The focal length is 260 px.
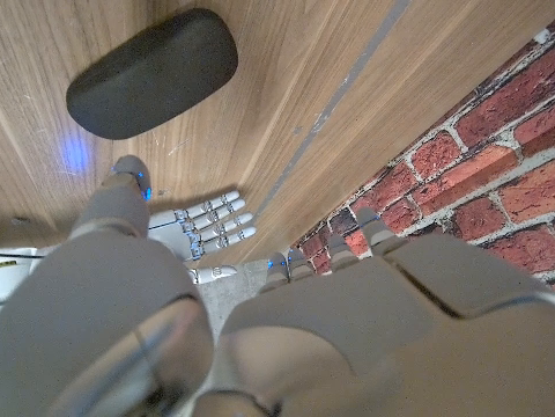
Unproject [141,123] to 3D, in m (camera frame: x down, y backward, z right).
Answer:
(-0.080, -0.264, -0.141)

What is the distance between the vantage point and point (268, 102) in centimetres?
32.6

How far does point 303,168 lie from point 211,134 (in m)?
0.205

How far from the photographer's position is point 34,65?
208 mm

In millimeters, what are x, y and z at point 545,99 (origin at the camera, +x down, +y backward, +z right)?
(-143, -384, 382)

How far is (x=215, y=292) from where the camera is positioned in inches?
33.78

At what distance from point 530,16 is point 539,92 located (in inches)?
3.87

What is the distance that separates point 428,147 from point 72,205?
629 mm

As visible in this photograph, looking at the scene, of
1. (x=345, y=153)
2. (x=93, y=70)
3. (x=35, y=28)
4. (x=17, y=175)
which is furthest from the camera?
(x=345, y=153)

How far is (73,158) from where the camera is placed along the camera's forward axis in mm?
299

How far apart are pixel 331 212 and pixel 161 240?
499mm

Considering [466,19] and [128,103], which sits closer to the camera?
[128,103]

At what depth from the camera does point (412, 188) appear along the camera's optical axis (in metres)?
0.564

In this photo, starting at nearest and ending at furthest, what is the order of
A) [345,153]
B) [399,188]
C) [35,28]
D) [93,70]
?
[35,28]
[93,70]
[345,153]
[399,188]

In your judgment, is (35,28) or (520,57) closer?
(35,28)

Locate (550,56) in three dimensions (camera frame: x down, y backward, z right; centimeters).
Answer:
(-19.3, -37.6, 37.9)

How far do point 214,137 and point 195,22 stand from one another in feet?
0.495

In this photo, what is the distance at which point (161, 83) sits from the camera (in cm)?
23.3

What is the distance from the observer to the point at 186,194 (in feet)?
1.448

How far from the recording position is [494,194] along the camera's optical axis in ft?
1.441

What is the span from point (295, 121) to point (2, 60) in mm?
296

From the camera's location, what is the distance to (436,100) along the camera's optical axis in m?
0.441

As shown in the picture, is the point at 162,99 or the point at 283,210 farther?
the point at 283,210
